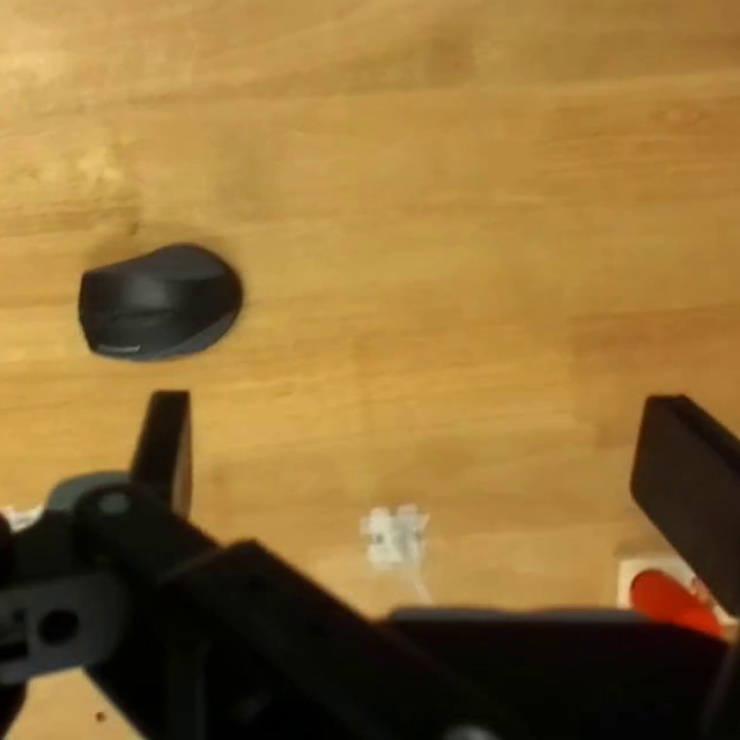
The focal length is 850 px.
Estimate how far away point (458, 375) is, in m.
0.57
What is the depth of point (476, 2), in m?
0.52
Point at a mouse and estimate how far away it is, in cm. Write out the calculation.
Location: (157, 298)
Opposite edges: (83, 330), (241, 280)
Apparent span = √((241 − 83)² + (330 − 280)²) = 166 px
Real span ≈ 10.2 cm
Distance from the camera = focal length × real span ÷ apparent span = 850 × 10.2 ÷ 166 = 52.2 cm
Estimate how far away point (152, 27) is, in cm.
50.9
